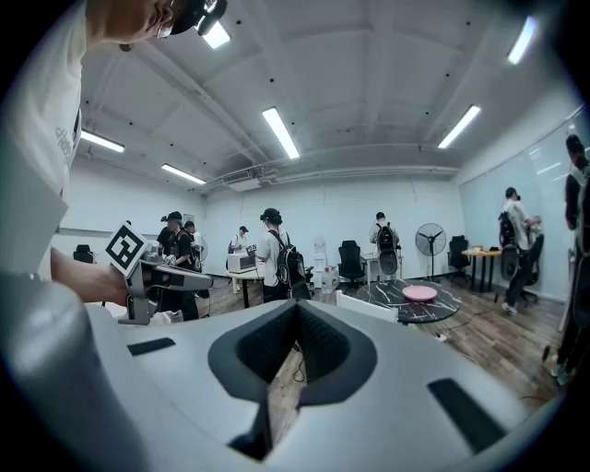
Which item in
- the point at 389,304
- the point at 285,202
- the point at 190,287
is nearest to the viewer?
the point at 190,287

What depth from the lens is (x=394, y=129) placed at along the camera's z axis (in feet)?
8.195

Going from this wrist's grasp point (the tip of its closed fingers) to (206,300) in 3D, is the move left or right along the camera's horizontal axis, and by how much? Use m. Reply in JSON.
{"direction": "left", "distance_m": 1.844}

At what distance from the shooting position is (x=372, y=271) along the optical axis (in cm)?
295.3

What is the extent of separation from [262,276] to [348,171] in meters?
2.819

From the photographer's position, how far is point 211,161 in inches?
126.51

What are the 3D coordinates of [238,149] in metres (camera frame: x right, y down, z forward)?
(-1.352, -1.920, 2.795)

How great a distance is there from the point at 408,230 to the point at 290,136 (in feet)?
10.730

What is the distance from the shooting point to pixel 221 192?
4.583 metres

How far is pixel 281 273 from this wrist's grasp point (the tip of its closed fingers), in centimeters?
129.8

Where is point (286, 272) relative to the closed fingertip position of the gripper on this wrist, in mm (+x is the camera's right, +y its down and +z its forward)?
(-99, 331, 1224)

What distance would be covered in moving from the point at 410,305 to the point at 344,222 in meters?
2.791

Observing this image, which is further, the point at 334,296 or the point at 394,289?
the point at 334,296

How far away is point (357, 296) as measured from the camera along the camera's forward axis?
945 millimetres

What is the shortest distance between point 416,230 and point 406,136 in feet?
7.967

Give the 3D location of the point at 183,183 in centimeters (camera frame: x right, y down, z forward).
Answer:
(-369.3, -161.0, 368.2)

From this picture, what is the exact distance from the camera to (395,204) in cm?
299.0

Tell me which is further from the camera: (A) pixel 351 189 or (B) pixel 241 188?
(B) pixel 241 188

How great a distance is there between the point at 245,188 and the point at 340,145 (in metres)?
3.001

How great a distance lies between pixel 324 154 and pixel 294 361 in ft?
12.971

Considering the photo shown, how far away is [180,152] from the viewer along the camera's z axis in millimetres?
2534

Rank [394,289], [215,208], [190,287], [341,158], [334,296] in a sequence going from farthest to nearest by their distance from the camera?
[215,208], [341,158], [334,296], [394,289], [190,287]

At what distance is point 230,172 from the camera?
3.246 metres

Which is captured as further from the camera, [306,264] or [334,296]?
[306,264]

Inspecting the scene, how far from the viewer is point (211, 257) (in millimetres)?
4401

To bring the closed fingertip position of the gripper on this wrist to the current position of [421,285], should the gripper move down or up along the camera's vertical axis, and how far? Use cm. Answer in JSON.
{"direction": "down", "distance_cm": 38.2}

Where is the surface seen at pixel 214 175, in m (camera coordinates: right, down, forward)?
(-2.579, -1.797, 3.802)
